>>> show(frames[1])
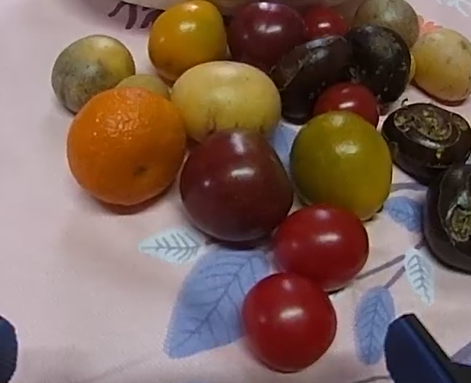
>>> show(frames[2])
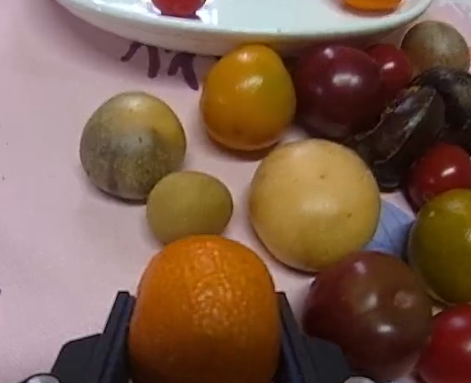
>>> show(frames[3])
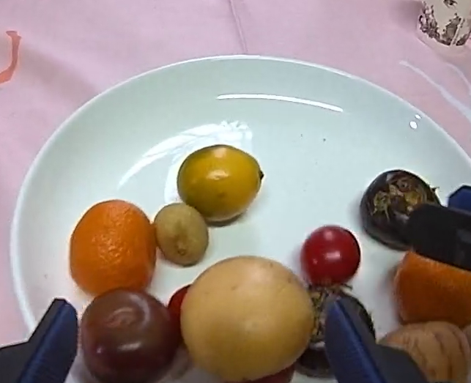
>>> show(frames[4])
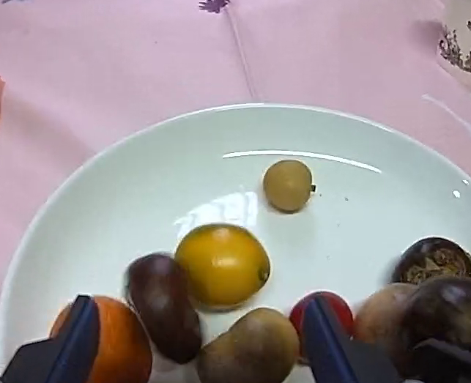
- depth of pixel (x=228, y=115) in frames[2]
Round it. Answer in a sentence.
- The range from the camera to pixel (x=228, y=115) in frames[2] is 17 centimetres.
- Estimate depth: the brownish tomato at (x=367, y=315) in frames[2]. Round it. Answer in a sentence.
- From the lens, the brownish tomato at (x=367, y=315) in frames[2] is about 11 centimetres away.
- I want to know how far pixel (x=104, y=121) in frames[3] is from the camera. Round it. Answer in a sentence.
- The camera's distance to pixel (x=104, y=121) in frames[3] comes out to 25 centimetres.
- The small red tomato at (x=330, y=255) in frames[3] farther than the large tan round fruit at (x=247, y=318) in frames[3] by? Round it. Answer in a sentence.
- The depth of the small red tomato at (x=330, y=255) in frames[3] exceeds that of the large tan round fruit at (x=247, y=318) in frames[3] by 6 centimetres.
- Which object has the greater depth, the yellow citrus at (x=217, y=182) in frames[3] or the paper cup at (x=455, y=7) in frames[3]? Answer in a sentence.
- Comparing the paper cup at (x=455, y=7) in frames[3] and the yellow citrus at (x=217, y=182) in frames[3], the more distant object is the paper cup.
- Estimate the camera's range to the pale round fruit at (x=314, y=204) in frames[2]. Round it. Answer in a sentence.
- From where the picture was taken, the pale round fruit at (x=314, y=204) in frames[2] is about 14 centimetres away.
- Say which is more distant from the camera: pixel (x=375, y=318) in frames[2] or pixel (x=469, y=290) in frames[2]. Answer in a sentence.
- When pixel (x=375, y=318) in frames[2] and pixel (x=469, y=290) in frames[2] are compared by camera distance, the farther is pixel (x=469, y=290) in frames[2].
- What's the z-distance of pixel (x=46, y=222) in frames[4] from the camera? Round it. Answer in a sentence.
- Pixel (x=46, y=222) in frames[4] lies at roughly 20 centimetres from the camera.
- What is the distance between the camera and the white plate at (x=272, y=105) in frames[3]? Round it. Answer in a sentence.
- The distance from the camera to the white plate at (x=272, y=105) in frames[3] is 29 centimetres.
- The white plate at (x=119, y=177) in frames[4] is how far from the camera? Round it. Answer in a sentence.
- The z-distance from the camera to the white plate at (x=119, y=177) in frames[4] is 23 centimetres.
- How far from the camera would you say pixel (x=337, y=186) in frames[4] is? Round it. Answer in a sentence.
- Pixel (x=337, y=186) in frames[4] has a depth from the camera of 26 centimetres.
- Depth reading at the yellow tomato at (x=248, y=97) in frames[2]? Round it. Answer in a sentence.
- The camera is separated from the yellow tomato at (x=248, y=97) in frames[2] by 16 centimetres.
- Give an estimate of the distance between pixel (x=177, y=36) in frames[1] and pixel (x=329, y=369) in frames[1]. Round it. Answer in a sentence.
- Measured in 3D, the distance from pixel (x=177, y=36) in frames[1] to pixel (x=329, y=369) in frames[1] is 16 centimetres.
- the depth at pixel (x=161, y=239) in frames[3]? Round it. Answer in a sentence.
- Pixel (x=161, y=239) in frames[3] is at a depth of 20 centimetres.
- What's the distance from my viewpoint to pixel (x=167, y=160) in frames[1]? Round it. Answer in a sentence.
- The distance from the camera to pixel (x=167, y=160) in frames[1] is 16 centimetres.
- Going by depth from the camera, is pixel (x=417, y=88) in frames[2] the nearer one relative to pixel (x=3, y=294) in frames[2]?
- No
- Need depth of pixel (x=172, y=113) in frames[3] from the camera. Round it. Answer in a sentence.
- Looking through the camera, pixel (x=172, y=113) in frames[3] is about 28 centimetres away.
